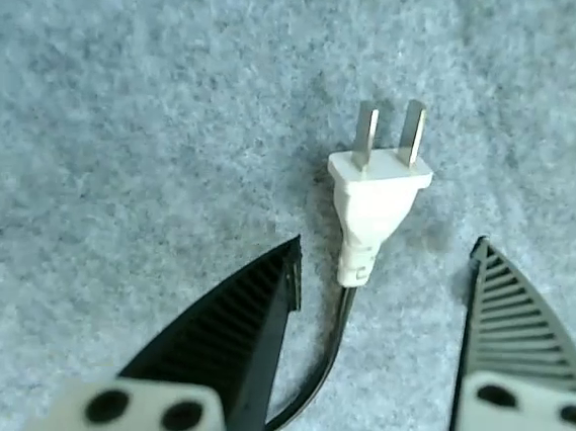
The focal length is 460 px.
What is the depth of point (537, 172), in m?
0.118
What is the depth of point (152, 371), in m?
0.081
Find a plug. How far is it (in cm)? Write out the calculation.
Pixel: (379, 182)
Edge pixels: (334, 196), (419, 189)
Span in pixels = √((419 − 334)² + (196 − 189)²) = 85 px
True span ≈ 2.0 cm
Depth = focal length × true span ÷ span in pixels = 460 × 2.0 ÷ 85 = 10.8 cm
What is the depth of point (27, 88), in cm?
11.3
